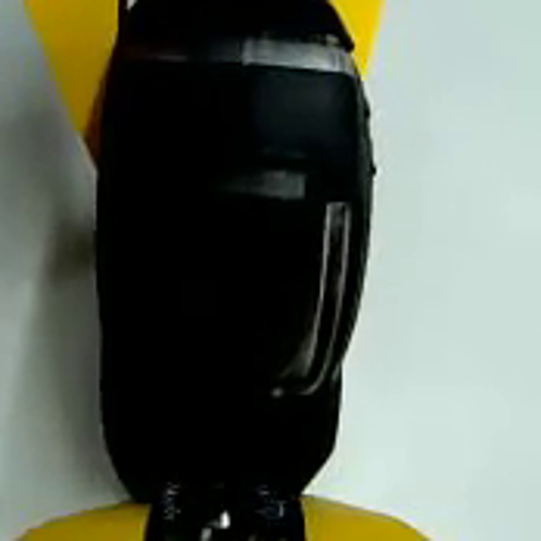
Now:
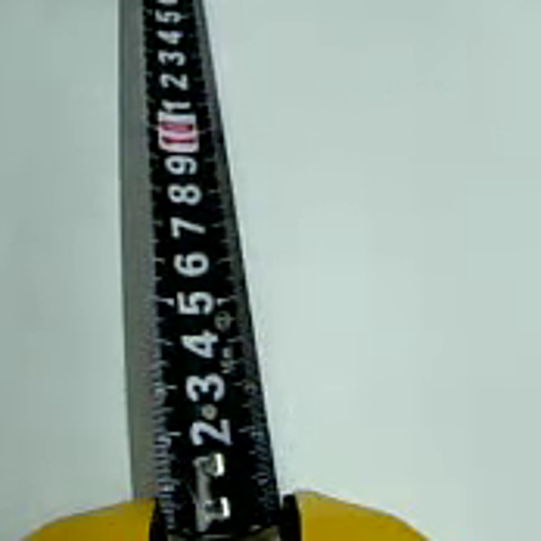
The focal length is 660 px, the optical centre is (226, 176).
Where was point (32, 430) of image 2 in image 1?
out of view
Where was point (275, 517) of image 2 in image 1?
on the gripper
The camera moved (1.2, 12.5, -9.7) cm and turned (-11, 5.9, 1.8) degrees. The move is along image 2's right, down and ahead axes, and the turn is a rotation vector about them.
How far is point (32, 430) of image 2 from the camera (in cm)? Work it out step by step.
Same point in image 1: out of view, so can't triangulate
Depth by eye ≈ 13.2 cm
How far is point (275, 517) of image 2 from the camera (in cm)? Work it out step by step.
Same point in image 1: it moves with the camera, so can't triangulate
Depth by eye ≈ 11.5 cm
